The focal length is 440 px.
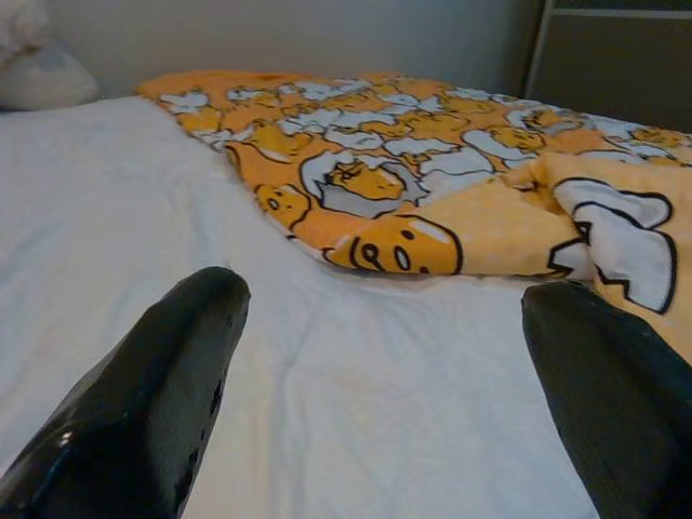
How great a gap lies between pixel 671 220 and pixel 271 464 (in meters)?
0.393

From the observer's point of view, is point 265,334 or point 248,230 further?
point 248,230

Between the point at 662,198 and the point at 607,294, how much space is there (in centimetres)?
12.8

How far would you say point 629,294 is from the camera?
1.134ft

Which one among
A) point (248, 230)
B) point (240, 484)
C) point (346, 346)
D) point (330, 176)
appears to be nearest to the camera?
point (240, 484)

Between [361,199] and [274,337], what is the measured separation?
24.0 centimetres

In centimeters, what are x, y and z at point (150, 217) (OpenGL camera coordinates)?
(-22.7, 4.8, -49.7)

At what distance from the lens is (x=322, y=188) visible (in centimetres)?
54.0

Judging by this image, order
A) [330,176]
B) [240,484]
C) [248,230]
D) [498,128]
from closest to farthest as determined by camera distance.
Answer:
[240,484]
[248,230]
[330,176]
[498,128]

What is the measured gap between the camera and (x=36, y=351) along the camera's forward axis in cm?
31.7

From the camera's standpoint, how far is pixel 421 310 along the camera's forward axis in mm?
366

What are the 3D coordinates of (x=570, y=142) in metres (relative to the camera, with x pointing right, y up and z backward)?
(0.375, 0.200, -0.744)

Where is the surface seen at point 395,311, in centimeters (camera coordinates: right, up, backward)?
(3.7, -4.3, -36.4)

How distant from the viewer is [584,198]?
1.326 feet

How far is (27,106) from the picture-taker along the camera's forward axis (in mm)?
864

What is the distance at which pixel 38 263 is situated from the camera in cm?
41.5

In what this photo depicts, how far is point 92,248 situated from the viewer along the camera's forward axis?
0.440m

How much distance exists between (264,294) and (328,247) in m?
0.081

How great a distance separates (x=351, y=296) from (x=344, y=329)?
0.042 metres

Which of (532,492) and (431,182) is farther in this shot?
(431,182)

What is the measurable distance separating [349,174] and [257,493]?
0.425 metres

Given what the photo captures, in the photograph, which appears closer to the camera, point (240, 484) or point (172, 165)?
point (240, 484)

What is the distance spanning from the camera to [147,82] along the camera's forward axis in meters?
1.012
